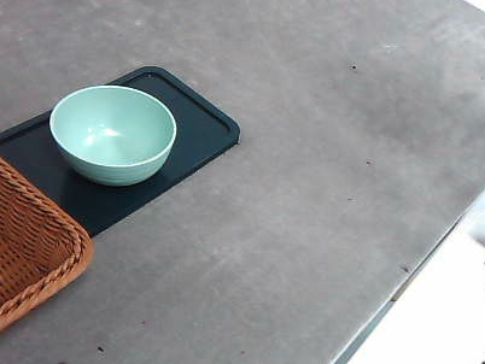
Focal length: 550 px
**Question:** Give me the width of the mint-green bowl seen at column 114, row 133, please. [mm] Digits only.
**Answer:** 120

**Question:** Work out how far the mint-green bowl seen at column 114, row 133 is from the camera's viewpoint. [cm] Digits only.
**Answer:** 60.8

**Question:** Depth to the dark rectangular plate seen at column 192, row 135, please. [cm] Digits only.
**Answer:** 64.7

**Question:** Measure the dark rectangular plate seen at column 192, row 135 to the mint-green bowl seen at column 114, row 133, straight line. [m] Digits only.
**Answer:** 0.089

